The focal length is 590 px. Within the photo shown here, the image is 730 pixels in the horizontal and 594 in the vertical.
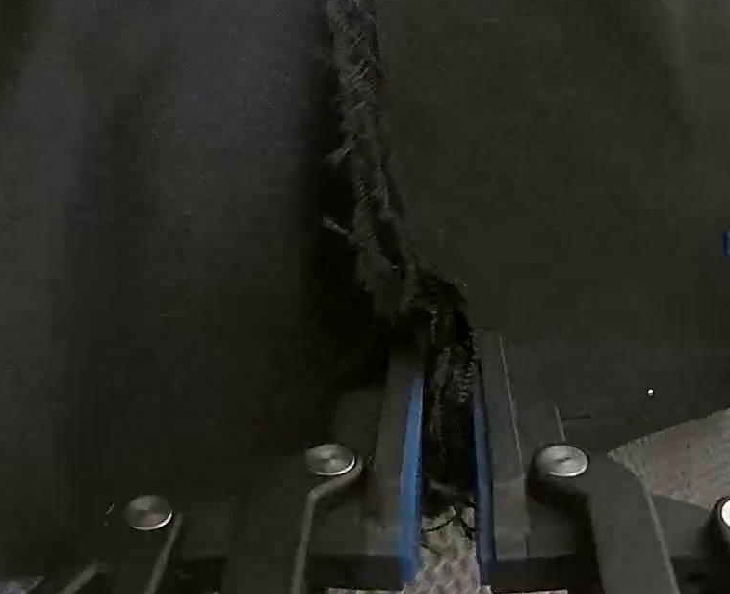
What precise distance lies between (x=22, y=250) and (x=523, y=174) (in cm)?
12.5

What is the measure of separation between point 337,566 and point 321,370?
0.06m

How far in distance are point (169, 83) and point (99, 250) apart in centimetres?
3.4

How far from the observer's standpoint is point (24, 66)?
0.09m

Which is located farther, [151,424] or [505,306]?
[505,306]

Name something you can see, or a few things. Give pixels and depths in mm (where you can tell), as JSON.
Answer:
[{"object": "black pants", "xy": [116, 77], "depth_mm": 101}, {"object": "frayed hem", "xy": [442, 366]}]

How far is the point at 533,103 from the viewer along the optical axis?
0.517 feet

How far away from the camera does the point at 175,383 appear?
0.12 metres

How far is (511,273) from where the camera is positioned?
6.19 inches

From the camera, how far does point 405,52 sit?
13.4 cm

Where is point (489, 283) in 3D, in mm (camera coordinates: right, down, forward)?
(32, -3, 153)

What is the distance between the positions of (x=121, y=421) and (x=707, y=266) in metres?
0.21

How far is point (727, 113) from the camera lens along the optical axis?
8.78 inches

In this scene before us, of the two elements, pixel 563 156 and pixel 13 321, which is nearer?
pixel 13 321

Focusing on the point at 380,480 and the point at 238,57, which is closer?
the point at 380,480

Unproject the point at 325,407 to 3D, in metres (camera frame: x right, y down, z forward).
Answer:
(-0.009, 0.025, 0.132)

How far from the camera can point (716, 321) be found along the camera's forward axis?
0.21 meters

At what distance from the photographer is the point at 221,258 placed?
11.9cm
